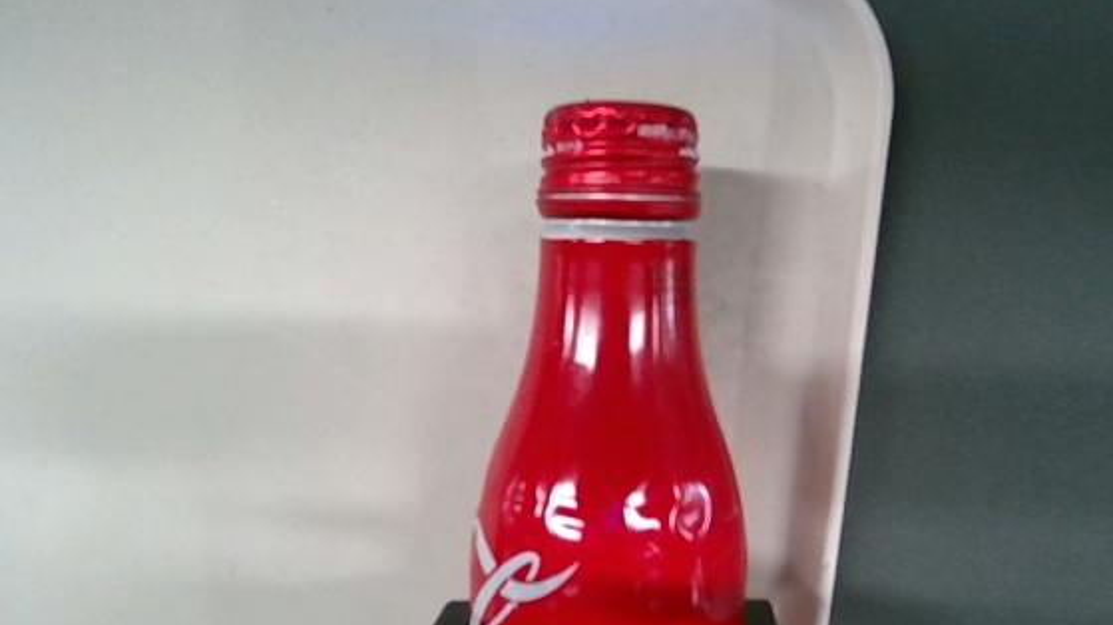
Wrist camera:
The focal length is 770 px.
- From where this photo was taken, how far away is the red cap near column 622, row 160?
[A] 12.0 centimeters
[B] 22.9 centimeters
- A
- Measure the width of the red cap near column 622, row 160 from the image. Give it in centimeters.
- 2.5 centimeters
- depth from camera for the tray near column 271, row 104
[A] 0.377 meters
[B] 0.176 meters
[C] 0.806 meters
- B
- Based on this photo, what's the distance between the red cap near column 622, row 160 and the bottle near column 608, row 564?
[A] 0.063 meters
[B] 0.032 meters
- A
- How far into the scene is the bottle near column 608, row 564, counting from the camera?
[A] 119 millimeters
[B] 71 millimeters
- A
